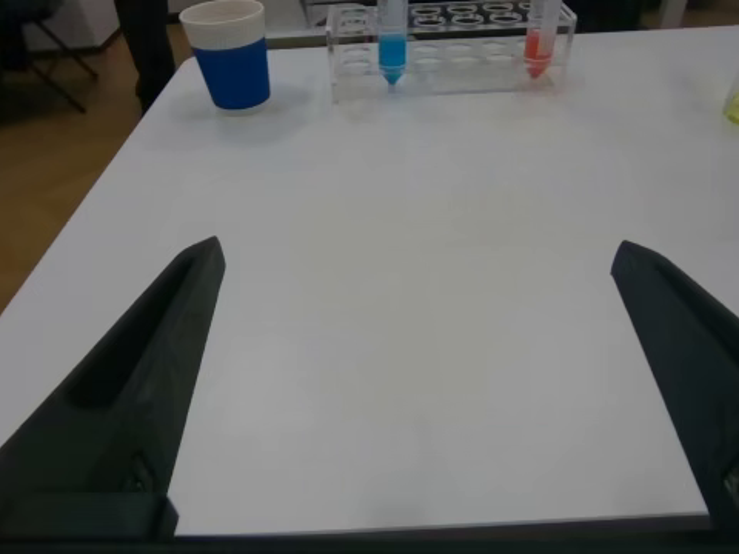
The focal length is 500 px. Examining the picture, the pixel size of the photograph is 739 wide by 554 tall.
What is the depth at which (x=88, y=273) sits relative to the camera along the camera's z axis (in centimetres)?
34.2

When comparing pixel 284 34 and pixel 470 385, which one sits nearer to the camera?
pixel 470 385

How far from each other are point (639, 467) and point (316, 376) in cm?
16.2

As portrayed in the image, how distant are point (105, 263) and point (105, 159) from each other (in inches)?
71.49

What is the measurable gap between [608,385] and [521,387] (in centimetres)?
4.5

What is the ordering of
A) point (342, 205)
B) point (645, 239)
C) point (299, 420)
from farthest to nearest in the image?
point (342, 205)
point (645, 239)
point (299, 420)

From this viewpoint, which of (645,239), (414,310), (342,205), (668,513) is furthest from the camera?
(342,205)

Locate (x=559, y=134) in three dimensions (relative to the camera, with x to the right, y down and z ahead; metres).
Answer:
(0.171, -0.128, 0.442)

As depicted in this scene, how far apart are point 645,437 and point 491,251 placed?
5.76 inches

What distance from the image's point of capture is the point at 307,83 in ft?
1.80

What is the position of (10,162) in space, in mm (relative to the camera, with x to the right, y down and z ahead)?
(-1385, -442, 1924)

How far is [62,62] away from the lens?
268.4cm

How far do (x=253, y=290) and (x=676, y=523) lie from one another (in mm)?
253

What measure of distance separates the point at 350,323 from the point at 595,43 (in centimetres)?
51.5

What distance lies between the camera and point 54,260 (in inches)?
13.87

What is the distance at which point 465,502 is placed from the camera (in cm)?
21.7

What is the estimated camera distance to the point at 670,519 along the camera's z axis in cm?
20.8

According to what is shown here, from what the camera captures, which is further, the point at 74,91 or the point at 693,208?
the point at 74,91

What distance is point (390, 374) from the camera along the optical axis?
0.27 metres

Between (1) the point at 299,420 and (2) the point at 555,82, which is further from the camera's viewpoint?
(2) the point at 555,82

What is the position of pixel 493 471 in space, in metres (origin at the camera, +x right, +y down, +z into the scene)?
(0.057, 0.089, 0.226)

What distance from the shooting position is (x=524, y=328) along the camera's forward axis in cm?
28.6

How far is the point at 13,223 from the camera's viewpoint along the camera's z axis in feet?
5.35
